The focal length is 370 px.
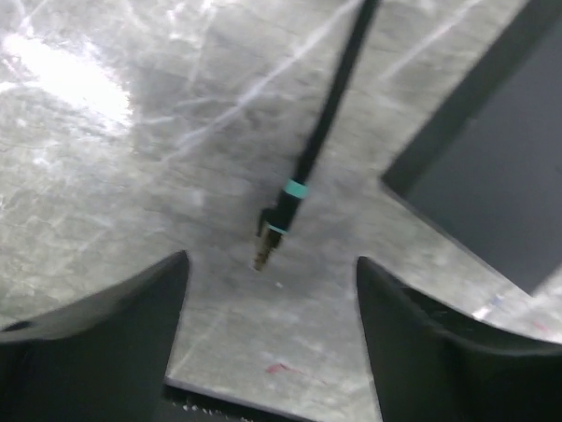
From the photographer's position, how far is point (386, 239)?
0.596ft

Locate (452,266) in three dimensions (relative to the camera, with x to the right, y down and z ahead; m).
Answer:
(0.093, 0.030, 0.196)

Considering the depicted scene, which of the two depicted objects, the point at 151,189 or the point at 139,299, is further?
the point at 151,189

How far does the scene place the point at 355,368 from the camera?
0.718ft

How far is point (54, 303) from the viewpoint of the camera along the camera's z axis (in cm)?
16.9

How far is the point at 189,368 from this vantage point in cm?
19.8

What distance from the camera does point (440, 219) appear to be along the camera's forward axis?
151 mm

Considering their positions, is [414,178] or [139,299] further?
[414,178]

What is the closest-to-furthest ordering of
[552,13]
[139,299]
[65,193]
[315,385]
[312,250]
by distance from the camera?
[139,299] → [552,13] → [65,193] → [312,250] → [315,385]

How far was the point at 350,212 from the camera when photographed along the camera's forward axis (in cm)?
17.2

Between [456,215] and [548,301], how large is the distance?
12.8 cm

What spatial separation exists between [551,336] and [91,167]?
0.945 ft

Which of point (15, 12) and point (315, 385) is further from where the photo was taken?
point (315, 385)

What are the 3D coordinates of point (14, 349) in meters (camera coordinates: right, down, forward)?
(-0.041, 0.021, 0.056)

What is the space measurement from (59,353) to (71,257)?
0.107 meters

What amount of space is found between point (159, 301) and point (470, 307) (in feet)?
0.595

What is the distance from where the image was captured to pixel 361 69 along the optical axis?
0.476 ft

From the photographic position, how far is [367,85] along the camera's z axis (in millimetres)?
148

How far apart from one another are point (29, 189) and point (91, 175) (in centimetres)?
2.4

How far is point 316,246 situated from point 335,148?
4.9 centimetres

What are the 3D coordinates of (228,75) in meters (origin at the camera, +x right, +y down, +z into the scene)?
(-0.020, -0.051, 0.139)

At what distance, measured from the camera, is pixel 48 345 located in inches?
2.49

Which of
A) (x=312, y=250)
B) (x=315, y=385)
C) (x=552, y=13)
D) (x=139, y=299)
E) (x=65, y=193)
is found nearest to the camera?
(x=139, y=299)
